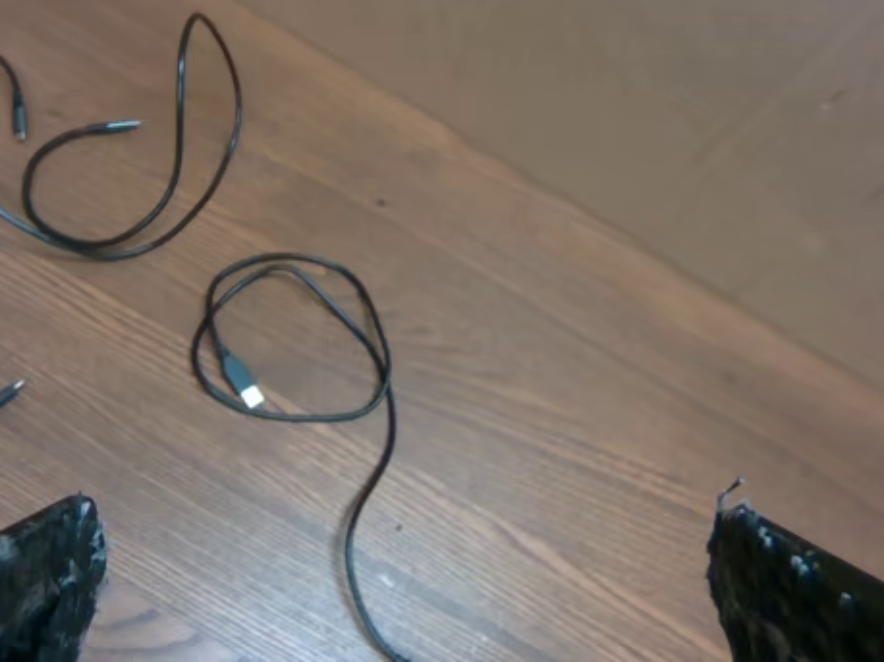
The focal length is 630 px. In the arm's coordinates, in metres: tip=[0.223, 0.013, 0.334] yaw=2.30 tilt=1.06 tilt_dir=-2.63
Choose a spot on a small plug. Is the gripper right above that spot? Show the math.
Small plug: pixel (236, 373)
Spot straight below the gripper: (202, 660)
Gap right in the picture: about -0.010 m (measured in the arm's xy plane; from this camera angle, the point appears right of the landing spot)
Gap up in the picture: about 0.186 m
Picture right, in the arm's axes = (cos(yaw), sin(yaw)) = (cos(2.30), sin(2.30)) = (-0.666, 0.746)
Picture up, in the arm's axes = (-sin(yaw), cos(yaw)) = (-0.746, -0.666)
Move = gap right * picture right + gap up * picture up = -0.010 * (-0.666, 0.746) + 0.186 * (-0.746, -0.666) = (-0.132, -0.131) m
New position = tip + move = (0.223, 0.013) + (-0.132, -0.131) = (0.091, -0.118) m
Distance to move = sqrt((-0.132)^2 + (-0.131)^2) = 0.186 m
Lined up (within 0.02 m)? 0.186 >= 0.02, so no
